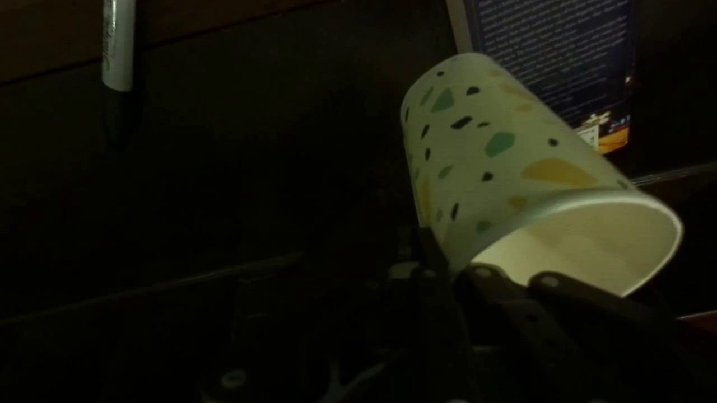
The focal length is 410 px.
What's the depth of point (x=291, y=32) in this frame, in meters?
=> Maybe 0.266 m.
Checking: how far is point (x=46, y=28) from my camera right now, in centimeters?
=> I'd estimate 24.9 cm.
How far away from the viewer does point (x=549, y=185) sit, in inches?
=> 5.1 in.
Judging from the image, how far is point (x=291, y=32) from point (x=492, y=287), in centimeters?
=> Close to 21.8 cm.
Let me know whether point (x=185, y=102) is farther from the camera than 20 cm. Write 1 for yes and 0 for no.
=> 1
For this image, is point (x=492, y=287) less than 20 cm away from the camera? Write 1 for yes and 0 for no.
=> 1
